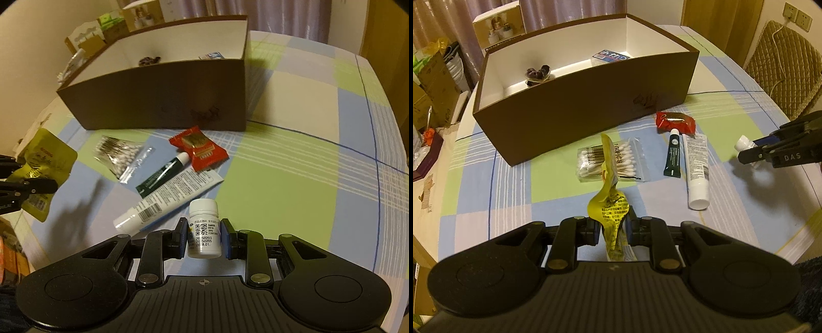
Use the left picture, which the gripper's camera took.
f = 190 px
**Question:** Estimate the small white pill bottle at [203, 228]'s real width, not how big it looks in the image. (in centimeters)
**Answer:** Around 2.1cm

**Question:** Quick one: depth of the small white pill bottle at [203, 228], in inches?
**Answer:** Around 4.9in

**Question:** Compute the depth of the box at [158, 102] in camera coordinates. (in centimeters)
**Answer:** Around 25.6cm

